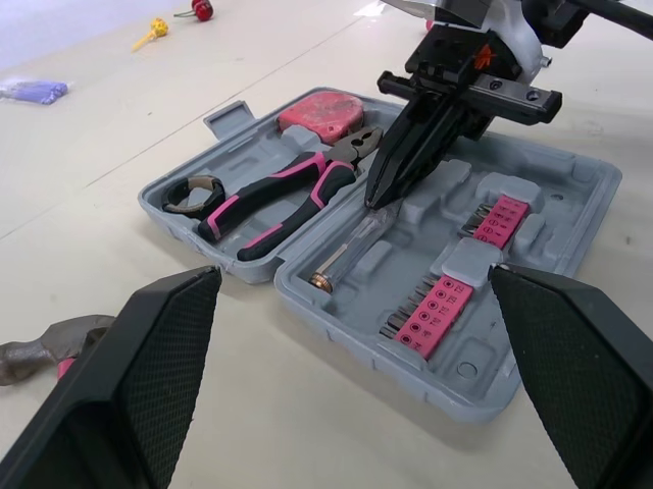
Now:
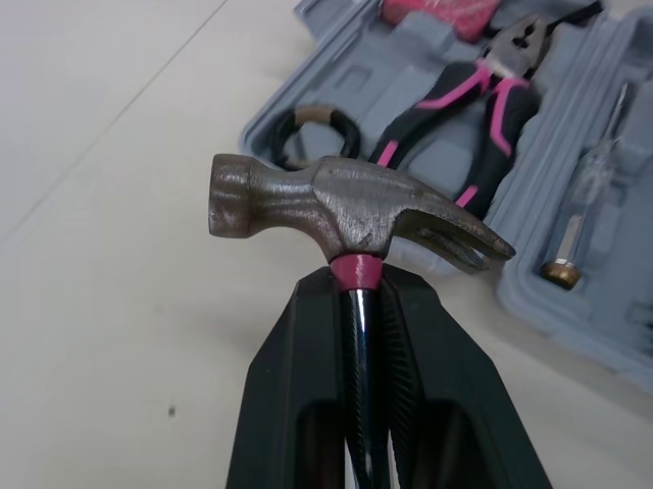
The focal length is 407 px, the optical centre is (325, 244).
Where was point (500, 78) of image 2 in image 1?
[331, 162]
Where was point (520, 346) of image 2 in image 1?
[278, 327]
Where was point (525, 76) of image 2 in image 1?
[353, 162]
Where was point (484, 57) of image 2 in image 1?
[330, 151]
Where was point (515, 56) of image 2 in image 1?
[349, 150]
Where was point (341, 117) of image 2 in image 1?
[215, 182]
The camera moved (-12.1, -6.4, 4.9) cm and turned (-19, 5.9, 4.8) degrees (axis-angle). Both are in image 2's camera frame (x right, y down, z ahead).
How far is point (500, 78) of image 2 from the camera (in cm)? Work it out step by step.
Same point in image 1: (331, 162)
Lens distortion: small
Corrected for the turn = (331, 162) rotated by (19, -5.9, -4.8) degrees = (272, 6)
Disparity in x = 272 - 500 = -228 px
Pixels from centre = 272 - 325 = -53 px
Depth = (focal length * move right - pixels from centre * move ahead) / disparity = (407 * (-12.1) - (-53) * 4.9) / (-228) = (-4924.7 - (-259.7)) / (-228) = -4665 / (-228) = 20.5 cm
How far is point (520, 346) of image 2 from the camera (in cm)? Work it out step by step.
Same point in image 1: (278, 327)
Lens distortion: small
Corrected for the turn = (278, 327) rotated by (19, -5.9, -4.8) degrees = (237, 196)
Disparity in x = 237 - 520 = -283 px
Pixels from centre = 237 - 325 = -88 px
Depth = (focal length * move right - pixels from centre * move ahead) / disparity = (407 * (-12.1) - (-88) * 4.9) / (-283) = (-4924.7 - (-431.2)) / (-283) = -4493.5 / (-283) = 15.9 cm
